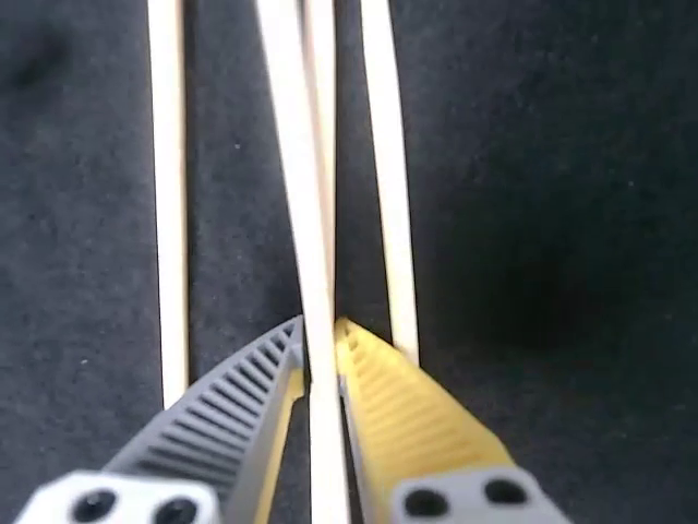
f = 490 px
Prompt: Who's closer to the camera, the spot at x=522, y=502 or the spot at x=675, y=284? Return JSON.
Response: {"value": "spot at x=522, y=502"}

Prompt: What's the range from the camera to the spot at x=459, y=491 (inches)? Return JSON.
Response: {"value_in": 2.9}

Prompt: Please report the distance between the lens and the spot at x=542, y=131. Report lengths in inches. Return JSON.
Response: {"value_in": 4.6}

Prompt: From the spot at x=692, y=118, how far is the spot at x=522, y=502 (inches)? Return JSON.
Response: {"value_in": 3.8}

